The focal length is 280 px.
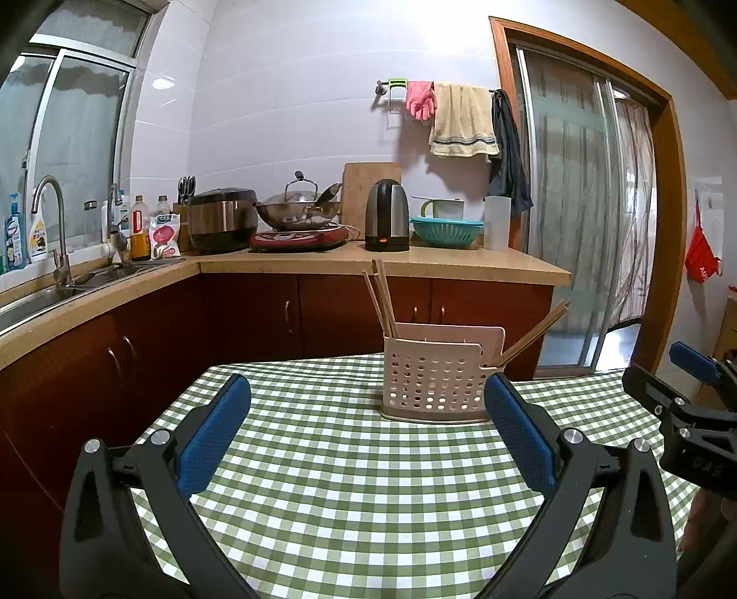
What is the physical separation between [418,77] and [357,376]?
1308 mm

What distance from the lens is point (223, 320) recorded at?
2.794 feet

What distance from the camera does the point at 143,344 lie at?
1.852 ft

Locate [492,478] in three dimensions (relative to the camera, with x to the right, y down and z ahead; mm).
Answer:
(163, 238, 291)

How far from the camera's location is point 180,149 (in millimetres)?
1178

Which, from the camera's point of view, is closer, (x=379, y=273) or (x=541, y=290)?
(x=379, y=273)

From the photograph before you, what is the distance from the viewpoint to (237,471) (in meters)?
0.30

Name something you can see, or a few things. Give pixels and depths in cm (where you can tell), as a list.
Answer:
- teal colander [445, 230]: 96.1 cm
- kitchen counter [430, 262]: 72.5 cm
- sink [42, 294]
- rice cooker [221, 223]: 89.7 cm
- green checked table [350, 484]: 30.0 cm
- kettle [387, 216]: 84.1 cm

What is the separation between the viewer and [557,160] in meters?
1.25

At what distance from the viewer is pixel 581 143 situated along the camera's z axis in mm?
1175

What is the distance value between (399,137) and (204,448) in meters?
1.32

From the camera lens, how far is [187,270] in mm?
738

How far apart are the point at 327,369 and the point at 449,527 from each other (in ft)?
1.35

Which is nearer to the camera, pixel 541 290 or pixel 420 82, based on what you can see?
pixel 541 290

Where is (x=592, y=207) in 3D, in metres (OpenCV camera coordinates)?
(1.380, -0.554, 1.274)

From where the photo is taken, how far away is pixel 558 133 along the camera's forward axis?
1.20m

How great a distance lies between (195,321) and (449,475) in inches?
33.29

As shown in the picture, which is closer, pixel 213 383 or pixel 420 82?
pixel 213 383
